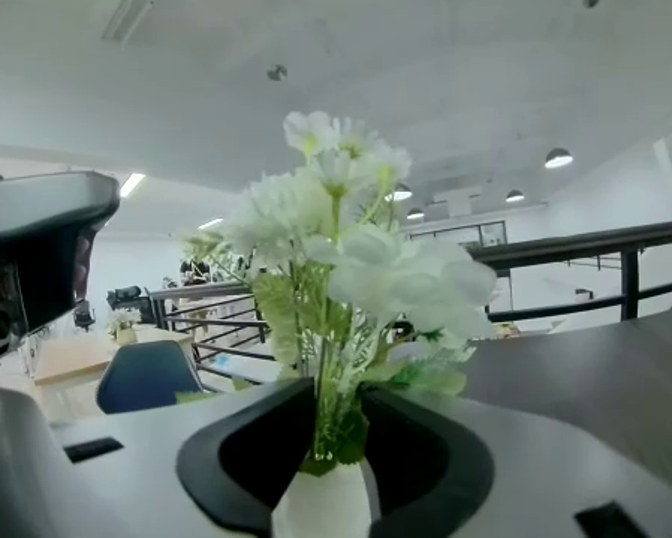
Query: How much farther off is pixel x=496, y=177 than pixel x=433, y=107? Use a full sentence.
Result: In this image, pixel x=496, y=177 is behind pixel x=433, y=107 by roughly 1.98 m.
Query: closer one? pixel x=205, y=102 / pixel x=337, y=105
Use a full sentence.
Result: Of pixel x=205, y=102 and pixel x=337, y=105, nearest the camera position is pixel x=205, y=102.
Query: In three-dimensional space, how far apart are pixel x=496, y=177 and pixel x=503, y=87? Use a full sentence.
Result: The estimated distance from pixel x=503, y=87 to pixel x=496, y=177 is 3.16 m.
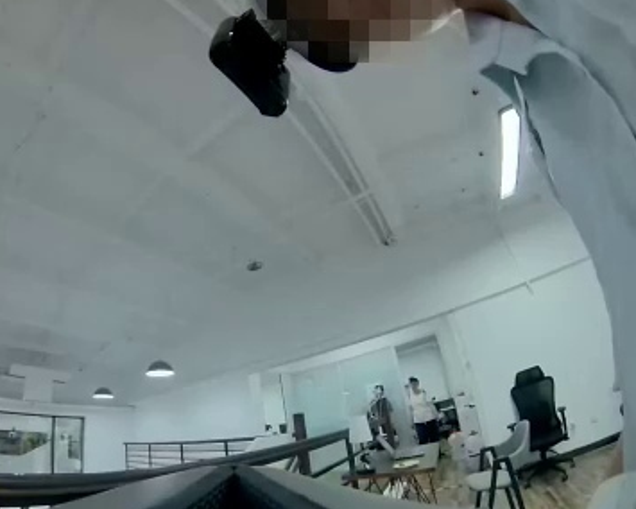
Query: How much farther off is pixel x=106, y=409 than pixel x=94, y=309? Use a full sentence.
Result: In this image, pixel x=106, y=409 is behind pixel x=94, y=309 by roughly 0.58 m.
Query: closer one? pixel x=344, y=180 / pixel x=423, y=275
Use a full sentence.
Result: Of pixel x=344, y=180 and pixel x=423, y=275, nearest the camera position is pixel x=344, y=180.
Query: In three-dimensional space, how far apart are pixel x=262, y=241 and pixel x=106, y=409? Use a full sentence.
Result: The estimated distance from pixel x=106, y=409 to pixel x=262, y=241 is 5.27 m.
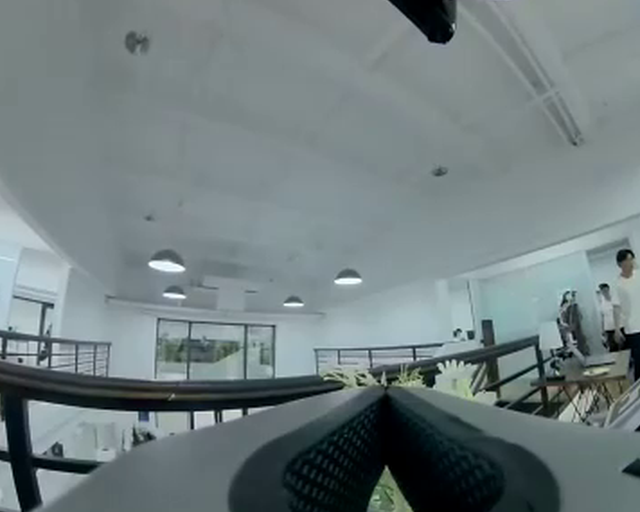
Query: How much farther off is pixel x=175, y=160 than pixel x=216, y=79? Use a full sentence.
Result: In this image, pixel x=175, y=160 is behind pixel x=216, y=79 by roughly 1.12 m.
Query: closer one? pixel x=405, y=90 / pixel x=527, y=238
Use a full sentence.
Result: Of pixel x=405, y=90 and pixel x=527, y=238, nearest the camera position is pixel x=405, y=90.
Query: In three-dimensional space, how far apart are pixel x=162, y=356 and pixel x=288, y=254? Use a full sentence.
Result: The estimated distance from pixel x=288, y=254 to pixel x=162, y=356 is 3.90 m.
